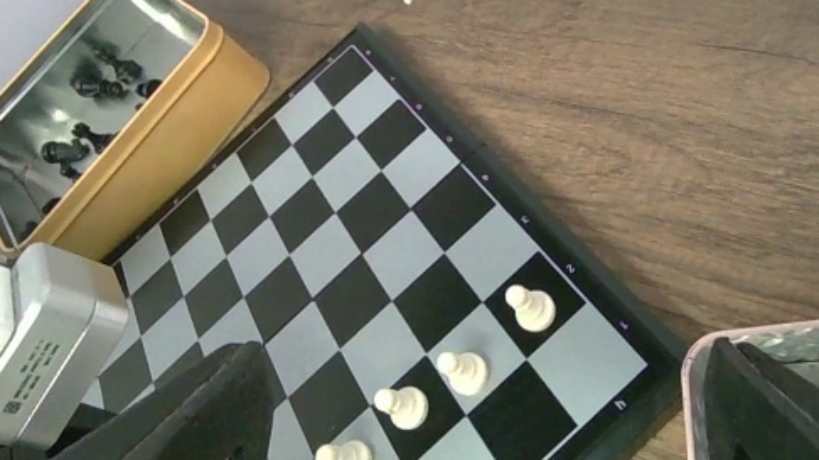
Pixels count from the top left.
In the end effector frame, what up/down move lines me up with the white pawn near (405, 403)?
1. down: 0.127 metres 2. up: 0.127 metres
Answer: 1
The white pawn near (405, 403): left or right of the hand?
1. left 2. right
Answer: 1
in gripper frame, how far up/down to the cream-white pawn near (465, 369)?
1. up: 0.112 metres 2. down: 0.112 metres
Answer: 2
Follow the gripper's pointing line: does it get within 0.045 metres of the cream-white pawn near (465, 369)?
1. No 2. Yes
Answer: 1
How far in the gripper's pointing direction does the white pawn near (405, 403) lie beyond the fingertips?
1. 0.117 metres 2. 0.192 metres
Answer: 1
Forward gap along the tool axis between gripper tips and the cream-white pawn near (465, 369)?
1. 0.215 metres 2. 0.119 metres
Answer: 2
